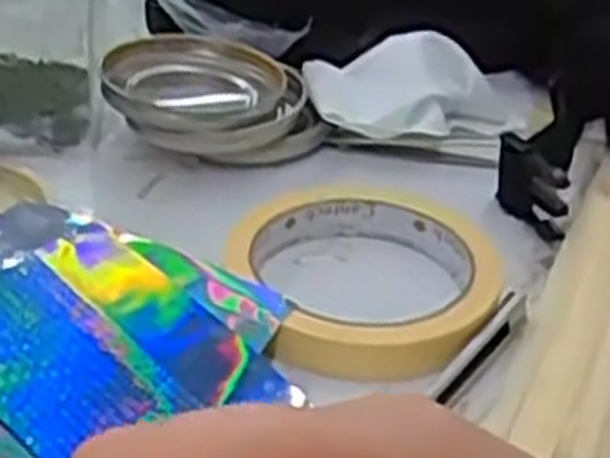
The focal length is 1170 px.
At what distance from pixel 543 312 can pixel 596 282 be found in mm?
28

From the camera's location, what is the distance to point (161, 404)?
36.0 cm

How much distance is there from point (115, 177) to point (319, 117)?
0.301ft

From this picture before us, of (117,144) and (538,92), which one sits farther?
(538,92)

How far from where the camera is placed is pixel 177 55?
53.6cm

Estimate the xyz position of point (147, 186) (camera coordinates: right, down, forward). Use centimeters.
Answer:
(-6.8, -1.8, 50.0)

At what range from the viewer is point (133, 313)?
1.265 feet

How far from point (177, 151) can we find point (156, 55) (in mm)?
67

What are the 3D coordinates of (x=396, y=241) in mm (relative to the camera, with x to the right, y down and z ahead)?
(35, 5, 455)

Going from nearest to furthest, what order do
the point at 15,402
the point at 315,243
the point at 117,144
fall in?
the point at 15,402, the point at 315,243, the point at 117,144

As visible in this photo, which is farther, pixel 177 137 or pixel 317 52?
pixel 317 52

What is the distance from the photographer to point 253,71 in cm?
53.0

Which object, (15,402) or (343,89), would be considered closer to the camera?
(15,402)

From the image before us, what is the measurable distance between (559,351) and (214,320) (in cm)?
11.5

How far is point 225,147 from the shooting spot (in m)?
0.487

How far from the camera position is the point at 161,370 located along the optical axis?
366mm

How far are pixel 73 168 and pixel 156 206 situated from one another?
3.9 cm

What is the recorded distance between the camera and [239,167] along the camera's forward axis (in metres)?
0.504

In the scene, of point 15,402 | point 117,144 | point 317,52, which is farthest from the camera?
point 317,52

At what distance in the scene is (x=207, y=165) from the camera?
49.8 centimetres

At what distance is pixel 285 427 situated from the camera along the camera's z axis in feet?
0.457

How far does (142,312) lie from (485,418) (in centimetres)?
11.6

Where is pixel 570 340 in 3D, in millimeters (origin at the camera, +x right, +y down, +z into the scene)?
(89, 38, 401)
